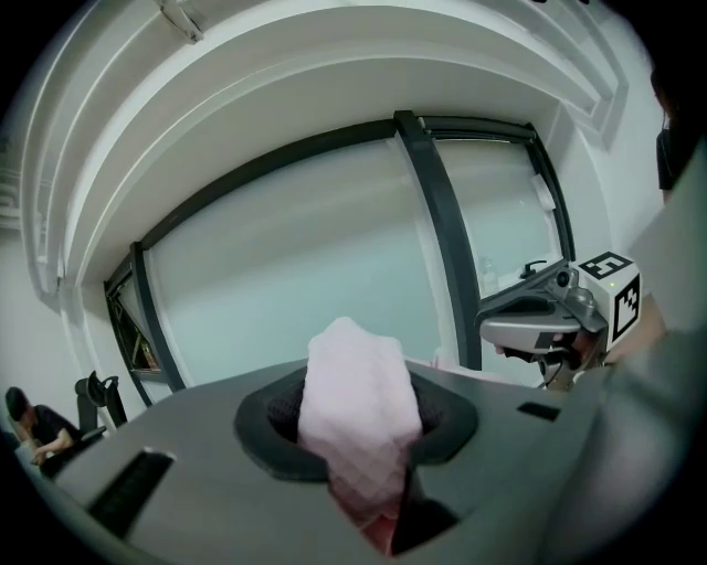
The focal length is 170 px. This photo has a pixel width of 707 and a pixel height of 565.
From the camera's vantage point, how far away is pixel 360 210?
648mm

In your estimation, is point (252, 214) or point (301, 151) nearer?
point (301, 151)

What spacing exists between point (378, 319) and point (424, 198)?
21.21 inches

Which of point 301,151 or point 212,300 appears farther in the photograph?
point 212,300

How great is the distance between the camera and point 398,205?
645 millimetres

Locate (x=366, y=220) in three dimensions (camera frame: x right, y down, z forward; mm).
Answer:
(49, -236, 650)

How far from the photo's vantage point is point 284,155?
579 mm

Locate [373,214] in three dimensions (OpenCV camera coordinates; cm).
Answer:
(8.0, -26.0, 64.8)

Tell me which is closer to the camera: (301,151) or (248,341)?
(301,151)

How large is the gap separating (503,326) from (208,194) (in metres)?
1.061

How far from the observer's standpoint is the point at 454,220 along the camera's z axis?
0.533 meters

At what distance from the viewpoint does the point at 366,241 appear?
0.655 m

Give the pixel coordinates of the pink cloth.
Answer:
(357, 415)

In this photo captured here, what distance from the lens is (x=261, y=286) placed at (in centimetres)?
67.2

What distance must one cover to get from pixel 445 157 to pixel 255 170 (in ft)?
2.865

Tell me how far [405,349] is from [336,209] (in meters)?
0.666

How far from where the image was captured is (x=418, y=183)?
62.0 centimetres

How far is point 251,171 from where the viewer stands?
1.939ft
